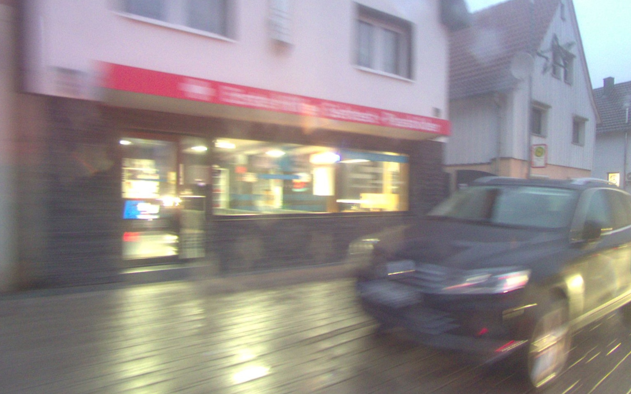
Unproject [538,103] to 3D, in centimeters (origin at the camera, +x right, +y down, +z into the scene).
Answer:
(821, -332, 1458)

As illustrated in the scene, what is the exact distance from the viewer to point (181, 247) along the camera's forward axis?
7.15 metres

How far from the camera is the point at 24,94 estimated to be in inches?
246

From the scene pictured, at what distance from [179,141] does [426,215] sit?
4508 millimetres

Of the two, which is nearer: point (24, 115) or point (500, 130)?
point (24, 115)

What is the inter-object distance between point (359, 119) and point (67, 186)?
4.68 metres

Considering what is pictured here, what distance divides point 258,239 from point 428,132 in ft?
14.3

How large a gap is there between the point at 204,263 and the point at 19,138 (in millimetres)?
3083

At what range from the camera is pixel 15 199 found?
18.5ft

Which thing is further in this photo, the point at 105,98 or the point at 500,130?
the point at 500,130

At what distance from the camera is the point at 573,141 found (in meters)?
16.6

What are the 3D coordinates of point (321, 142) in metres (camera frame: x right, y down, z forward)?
(0.14, -1.06, 8.18)

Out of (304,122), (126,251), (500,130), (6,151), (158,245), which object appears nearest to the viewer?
(6,151)

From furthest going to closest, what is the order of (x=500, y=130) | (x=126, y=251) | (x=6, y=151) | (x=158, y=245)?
(x=500, y=130) > (x=158, y=245) > (x=126, y=251) > (x=6, y=151)

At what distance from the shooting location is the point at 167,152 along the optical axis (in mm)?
7057

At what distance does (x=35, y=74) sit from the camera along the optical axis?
5.84 m

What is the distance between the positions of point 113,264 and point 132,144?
1.86 metres

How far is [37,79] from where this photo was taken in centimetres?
580

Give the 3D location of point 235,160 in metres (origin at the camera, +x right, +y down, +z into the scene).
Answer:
(-1.40, -0.63, 7.30)

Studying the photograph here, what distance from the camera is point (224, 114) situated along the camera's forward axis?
690 cm

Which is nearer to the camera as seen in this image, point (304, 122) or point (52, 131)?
point (52, 131)

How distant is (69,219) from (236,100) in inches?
113

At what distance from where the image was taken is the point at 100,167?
20.5 ft
